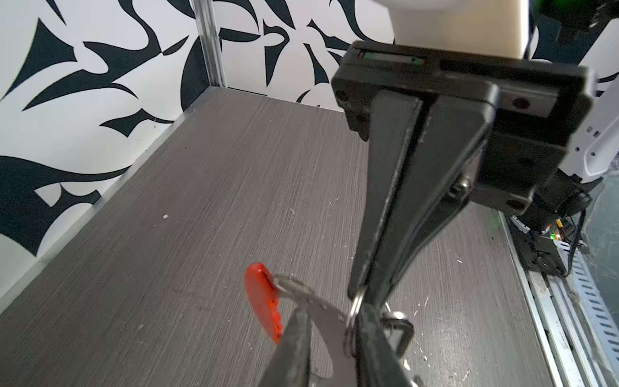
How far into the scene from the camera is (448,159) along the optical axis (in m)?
0.091

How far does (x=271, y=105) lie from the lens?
0.707m

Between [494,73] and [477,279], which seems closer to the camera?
[494,73]

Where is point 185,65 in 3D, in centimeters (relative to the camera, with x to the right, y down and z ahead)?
(-30.4, -29.8, 67.2)

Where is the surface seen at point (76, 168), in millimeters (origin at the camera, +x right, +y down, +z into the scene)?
(-380, -42, 476)

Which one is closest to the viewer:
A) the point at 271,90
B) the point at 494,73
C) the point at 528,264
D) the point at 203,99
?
the point at 494,73

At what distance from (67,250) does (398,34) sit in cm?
53.4

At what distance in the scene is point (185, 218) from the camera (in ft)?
1.583

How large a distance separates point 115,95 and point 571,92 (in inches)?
24.88

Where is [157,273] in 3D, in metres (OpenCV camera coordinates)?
(-0.217, 0.106, 0.423)

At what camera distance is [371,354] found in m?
0.072

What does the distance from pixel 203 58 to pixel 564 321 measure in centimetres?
91.9

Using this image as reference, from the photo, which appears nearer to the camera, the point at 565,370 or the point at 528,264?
the point at 565,370

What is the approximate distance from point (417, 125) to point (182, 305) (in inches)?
15.72

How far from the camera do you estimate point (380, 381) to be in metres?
0.065

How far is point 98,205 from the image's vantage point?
505mm

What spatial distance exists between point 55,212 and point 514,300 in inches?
28.67

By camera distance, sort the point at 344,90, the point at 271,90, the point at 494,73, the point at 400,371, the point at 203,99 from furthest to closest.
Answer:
the point at 271,90 → the point at 203,99 → the point at 344,90 → the point at 494,73 → the point at 400,371

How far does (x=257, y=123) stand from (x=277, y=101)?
4.15 inches

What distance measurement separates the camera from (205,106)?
0.689 meters

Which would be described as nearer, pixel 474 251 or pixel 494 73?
pixel 494 73

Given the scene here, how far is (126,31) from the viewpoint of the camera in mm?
501

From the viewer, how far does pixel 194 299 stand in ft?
1.319
